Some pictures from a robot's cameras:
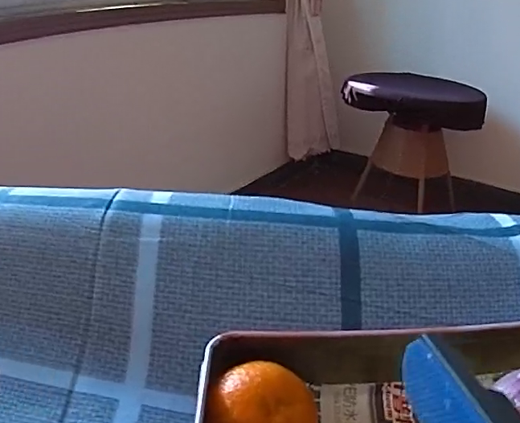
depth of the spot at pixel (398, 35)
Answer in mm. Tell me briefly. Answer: Close to 2226 mm.
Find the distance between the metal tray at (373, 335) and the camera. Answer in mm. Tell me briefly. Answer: Roughly 199 mm from the viewpoint.
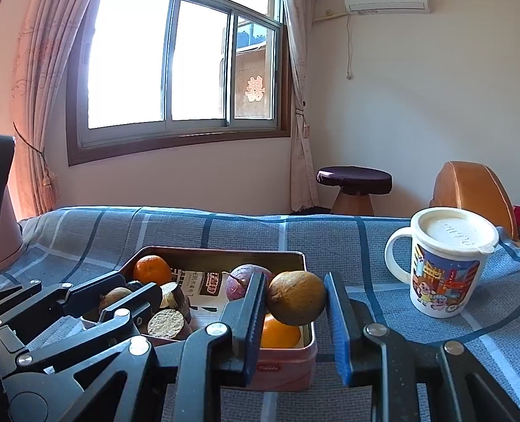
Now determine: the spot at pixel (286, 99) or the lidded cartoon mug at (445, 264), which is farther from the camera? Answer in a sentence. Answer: It would be the spot at pixel (286, 99).
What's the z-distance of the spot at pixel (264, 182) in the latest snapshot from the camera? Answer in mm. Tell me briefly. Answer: Close to 2151 mm.
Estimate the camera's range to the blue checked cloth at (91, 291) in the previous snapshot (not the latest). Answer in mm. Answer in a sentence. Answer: It's 243 mm away.
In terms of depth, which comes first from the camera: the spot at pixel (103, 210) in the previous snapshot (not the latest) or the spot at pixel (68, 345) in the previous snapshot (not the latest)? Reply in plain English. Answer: Looks like the spot at pixel (68, 345) in the previous snapshot (not the latest).
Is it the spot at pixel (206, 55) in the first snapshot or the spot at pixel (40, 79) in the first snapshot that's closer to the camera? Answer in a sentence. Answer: The spot at pixel (40, 79) in the first snapshot is nearer the lens.
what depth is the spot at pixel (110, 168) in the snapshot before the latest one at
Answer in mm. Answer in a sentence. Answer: The spot at pixel (110, 168) in the snapshot before the latest one sits about 1480 mm away.
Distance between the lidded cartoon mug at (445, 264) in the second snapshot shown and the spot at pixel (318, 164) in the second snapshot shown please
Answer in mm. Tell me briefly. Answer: 2437 mm or so.
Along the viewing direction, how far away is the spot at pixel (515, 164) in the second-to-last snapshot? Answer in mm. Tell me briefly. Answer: Roughly 2166 mm.
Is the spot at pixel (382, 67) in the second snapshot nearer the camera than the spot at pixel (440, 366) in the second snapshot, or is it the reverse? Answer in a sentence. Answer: The spot at pixel (440, 366) in the second snapshot is in front.
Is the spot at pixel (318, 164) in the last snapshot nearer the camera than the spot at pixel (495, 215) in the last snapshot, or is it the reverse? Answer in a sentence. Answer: That's the spot at pixel (495, 215) in the last snapshot.
